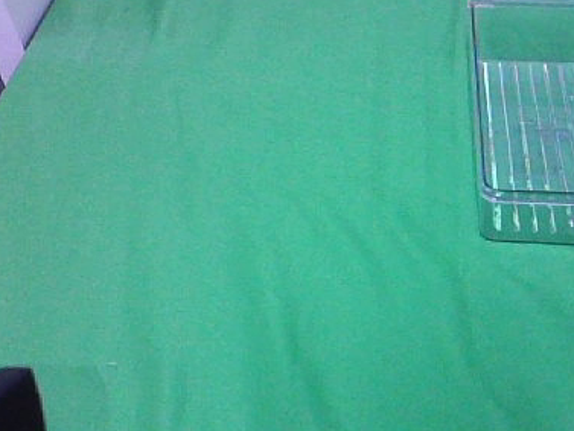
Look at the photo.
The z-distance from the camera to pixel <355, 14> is 60.2 centimeters.
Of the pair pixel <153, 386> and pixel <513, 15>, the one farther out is pixel <513, 15>.
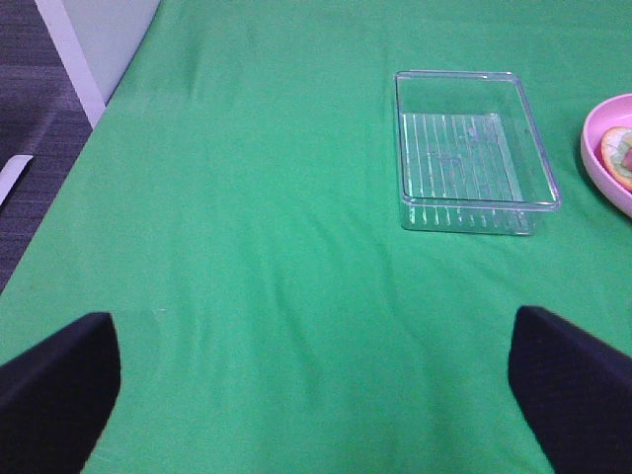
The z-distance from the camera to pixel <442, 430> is 34.2 centimeters.
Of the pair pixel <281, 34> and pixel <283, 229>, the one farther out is pixel <281, 34>.
